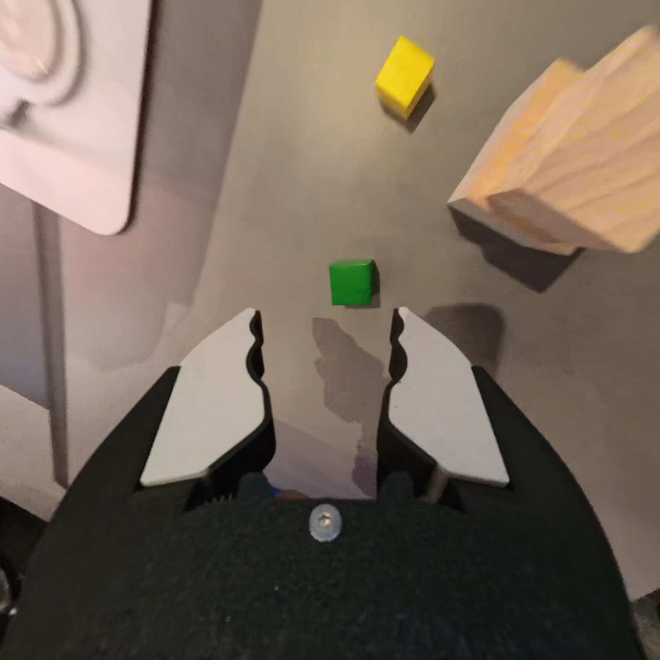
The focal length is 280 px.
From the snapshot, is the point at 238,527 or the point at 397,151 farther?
the point at 397,151

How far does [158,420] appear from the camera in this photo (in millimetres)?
72

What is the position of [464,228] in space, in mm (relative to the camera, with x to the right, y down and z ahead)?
(81, -61, 167)

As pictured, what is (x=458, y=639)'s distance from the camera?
1.47 inches

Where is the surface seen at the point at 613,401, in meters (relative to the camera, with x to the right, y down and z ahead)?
(0.186, 0.047, 0.182)

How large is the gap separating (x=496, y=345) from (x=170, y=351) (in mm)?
269

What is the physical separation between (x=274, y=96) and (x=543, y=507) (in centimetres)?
22.0

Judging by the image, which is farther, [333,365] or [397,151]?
[333,365]

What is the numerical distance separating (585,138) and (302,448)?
266mm

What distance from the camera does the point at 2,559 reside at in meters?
0.662

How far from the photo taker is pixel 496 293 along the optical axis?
17.5 cm

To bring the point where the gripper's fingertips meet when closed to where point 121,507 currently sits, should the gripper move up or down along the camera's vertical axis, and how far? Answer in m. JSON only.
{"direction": "down", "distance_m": 0.045}

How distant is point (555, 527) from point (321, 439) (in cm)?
21.6

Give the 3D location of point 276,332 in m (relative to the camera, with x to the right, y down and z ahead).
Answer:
(-0.043, 0.002, 0.223)

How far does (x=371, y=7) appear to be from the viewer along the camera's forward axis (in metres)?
0.141

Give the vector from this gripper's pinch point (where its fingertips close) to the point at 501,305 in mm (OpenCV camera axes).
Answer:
(111, -6, 34)

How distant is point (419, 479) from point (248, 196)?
193 mm

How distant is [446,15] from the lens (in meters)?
0.136

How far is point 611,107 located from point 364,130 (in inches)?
4.65

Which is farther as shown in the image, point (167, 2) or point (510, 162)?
point (167, 2)

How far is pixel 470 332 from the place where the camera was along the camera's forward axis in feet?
0.616

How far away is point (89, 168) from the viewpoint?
20.5cm

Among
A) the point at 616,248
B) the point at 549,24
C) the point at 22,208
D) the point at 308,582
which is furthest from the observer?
the point at 22,208

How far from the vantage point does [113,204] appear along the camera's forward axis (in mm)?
211

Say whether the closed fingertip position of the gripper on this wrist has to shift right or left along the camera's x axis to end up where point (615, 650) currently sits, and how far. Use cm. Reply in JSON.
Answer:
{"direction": "right", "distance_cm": 4.2}

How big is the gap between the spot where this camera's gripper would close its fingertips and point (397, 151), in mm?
104

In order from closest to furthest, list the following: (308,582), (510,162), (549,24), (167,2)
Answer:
(308,582), (510,162), (549,24), (167,2)
